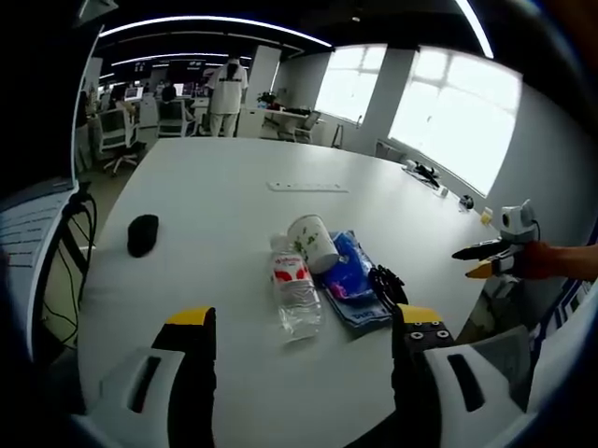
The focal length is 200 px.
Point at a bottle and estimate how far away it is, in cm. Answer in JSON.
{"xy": [297, 301], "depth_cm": 24.2}
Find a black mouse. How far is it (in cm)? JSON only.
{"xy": [144, 226], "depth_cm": 26.6}
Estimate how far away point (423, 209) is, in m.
0.80
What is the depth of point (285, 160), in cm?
81.1
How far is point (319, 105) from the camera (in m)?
4.29
